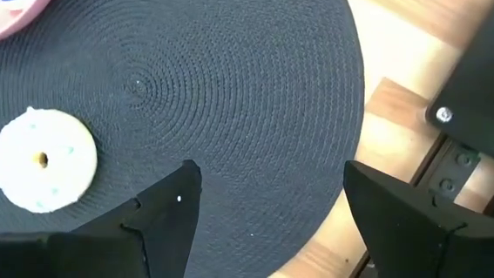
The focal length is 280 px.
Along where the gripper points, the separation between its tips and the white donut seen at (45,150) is 0.11 metres.
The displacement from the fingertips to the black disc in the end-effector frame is 0.05 metres to the left, 0.03 metres up and 0.15 metres forward.
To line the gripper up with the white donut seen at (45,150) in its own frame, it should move 0.17 metres to the left and 0.04 metres down.
